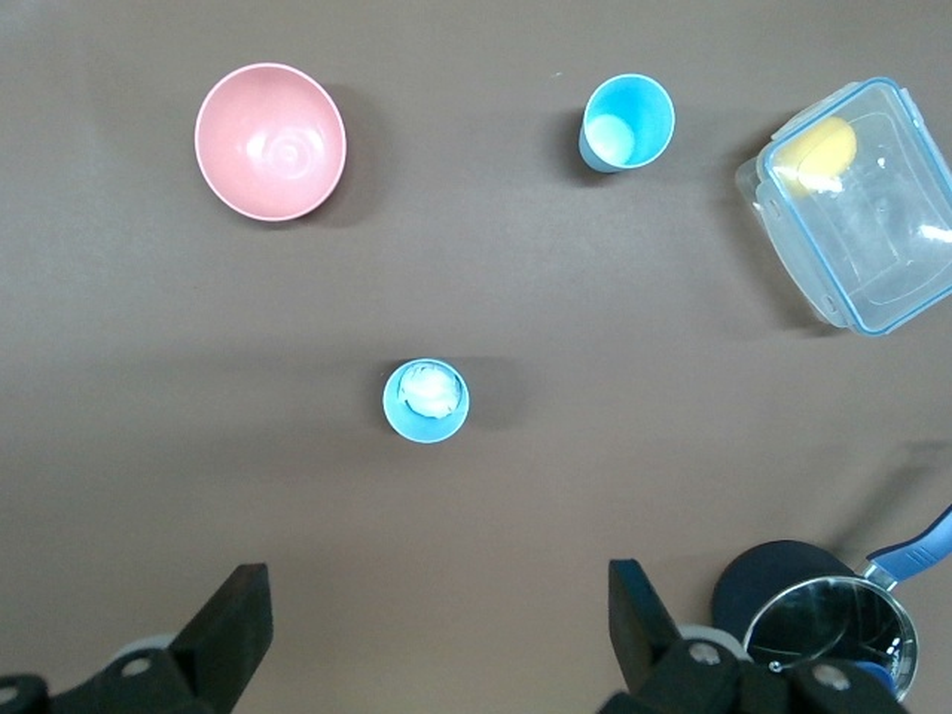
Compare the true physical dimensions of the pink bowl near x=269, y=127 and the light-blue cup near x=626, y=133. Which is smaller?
light-blue cup
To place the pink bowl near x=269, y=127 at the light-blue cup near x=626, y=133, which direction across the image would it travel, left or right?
right
